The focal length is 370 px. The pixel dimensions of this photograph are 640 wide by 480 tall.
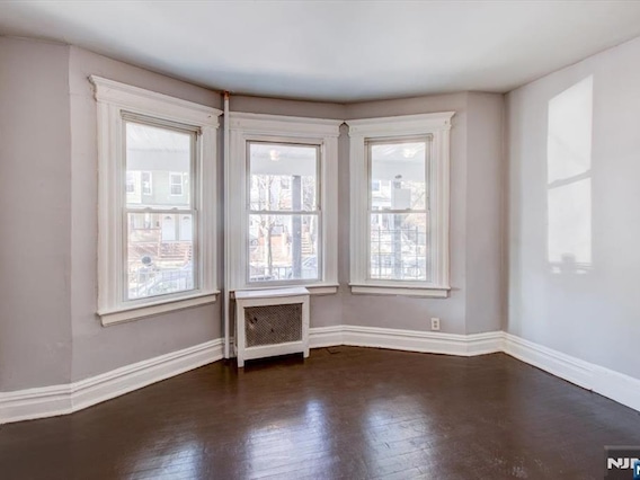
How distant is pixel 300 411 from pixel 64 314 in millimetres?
1791

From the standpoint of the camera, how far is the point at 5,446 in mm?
2152

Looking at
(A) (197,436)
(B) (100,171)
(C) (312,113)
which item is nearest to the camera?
(A) (197,436)

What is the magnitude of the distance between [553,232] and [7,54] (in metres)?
4.38

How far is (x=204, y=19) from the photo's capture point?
2.32 meters

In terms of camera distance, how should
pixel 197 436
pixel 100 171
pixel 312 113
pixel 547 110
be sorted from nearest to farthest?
pixel 197 436 < pixel 100 171 < pixel 547 110 < pixel 312 113

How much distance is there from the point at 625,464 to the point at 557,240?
1764 millimetres

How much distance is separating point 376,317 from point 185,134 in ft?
8.68

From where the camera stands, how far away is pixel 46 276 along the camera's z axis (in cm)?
255

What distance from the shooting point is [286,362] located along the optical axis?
3.54m

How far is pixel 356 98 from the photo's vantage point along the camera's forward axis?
12.6 ft

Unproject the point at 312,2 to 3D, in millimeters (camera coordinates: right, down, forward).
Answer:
(-43, -1373, 2146)

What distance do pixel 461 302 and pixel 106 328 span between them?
3.18 meters

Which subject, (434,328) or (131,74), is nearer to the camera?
(131,74)

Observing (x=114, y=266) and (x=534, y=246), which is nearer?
(x=114, y=266)

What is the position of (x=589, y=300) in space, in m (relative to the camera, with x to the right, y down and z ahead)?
(2.14, 0.48, 2.97)

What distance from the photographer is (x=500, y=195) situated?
3821 millimetres

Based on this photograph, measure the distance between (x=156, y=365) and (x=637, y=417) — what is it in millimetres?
3557

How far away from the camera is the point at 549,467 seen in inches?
78.0

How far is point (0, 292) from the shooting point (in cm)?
243

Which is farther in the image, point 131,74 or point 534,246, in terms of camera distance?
point 534,246

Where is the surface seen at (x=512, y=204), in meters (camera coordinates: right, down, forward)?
(1.92, -0.35, 3.74)

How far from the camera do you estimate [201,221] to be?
3441 millimetres
